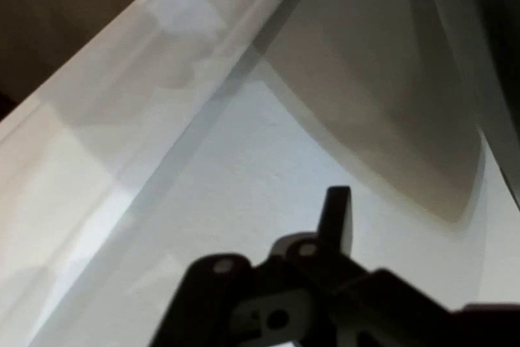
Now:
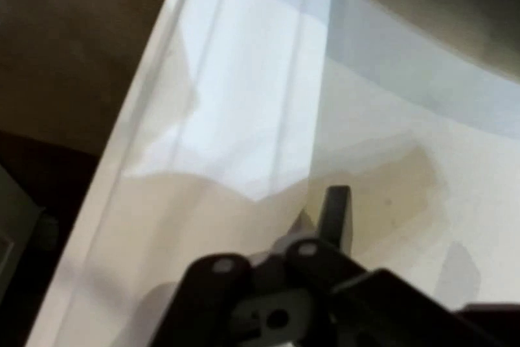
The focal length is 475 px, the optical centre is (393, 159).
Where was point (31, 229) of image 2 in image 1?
out of view
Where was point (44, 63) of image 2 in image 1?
[1, 5]
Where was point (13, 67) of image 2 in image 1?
out of view
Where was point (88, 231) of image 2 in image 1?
out of view
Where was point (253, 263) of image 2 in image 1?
on the gripper
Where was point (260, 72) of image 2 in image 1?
out of view
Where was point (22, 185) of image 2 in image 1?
out of view
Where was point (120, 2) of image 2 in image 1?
out of view
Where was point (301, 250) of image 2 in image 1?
on the gripper
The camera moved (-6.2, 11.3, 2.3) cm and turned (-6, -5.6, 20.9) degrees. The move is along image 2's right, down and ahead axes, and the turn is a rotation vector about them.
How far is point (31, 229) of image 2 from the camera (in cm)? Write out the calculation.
Match in image 1: out of view, so can't triangulate
Depth ≈ 225.9 cm
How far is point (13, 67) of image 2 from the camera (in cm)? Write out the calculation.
Match in image 1: out of view, so can't triangulate
Depth ≈ 147.6 cm
